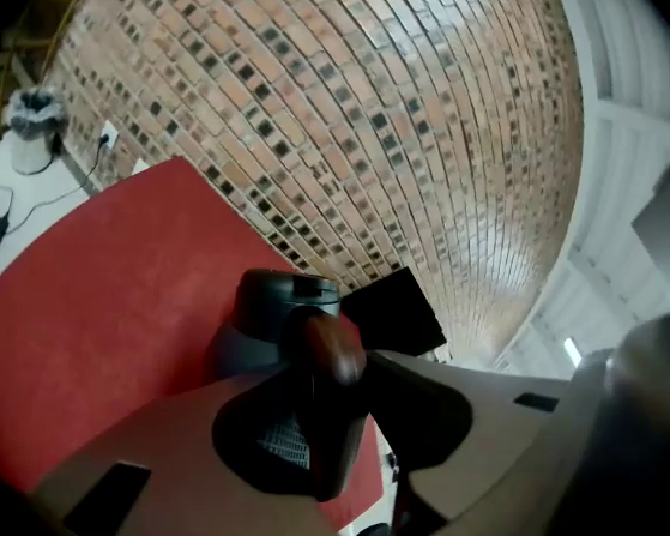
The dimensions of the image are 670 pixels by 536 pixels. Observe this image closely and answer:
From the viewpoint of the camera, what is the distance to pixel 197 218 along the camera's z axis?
0.887 ft

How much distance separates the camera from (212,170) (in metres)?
0.49

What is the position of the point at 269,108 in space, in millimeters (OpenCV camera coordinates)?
(-193, -457, 392)

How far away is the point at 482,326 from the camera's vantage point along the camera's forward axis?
1.68 m

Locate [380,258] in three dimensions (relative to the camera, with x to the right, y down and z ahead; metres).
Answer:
(0.212, -0.044, 0.825)

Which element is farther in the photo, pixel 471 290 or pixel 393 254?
pixel 471 290

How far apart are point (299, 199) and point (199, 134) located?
0.40 metres

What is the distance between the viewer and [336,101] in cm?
39.6

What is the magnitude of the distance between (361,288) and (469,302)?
981 mm

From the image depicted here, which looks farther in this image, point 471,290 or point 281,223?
point 471,290

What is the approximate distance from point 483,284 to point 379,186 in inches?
44.53

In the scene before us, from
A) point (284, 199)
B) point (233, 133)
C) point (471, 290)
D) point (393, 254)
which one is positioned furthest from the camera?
point (471, 290)

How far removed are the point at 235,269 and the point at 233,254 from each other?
3.0cm

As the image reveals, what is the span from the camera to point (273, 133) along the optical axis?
0.45 meters

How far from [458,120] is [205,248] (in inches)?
31.87

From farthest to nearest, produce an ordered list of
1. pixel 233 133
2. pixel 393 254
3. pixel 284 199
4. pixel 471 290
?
pixel 471 290 > pixel 393 254 > pixel 284 199 > pixel 233 133

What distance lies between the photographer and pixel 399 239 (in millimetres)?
758

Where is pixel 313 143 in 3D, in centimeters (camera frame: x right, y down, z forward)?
(-6.7, -38.1, 47.7)

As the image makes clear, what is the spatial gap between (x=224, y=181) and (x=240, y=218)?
0.28m

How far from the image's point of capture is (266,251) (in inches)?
16.71

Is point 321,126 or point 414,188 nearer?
point 321,126

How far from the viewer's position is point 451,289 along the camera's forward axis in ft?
3.51

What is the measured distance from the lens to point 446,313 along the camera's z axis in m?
1.29
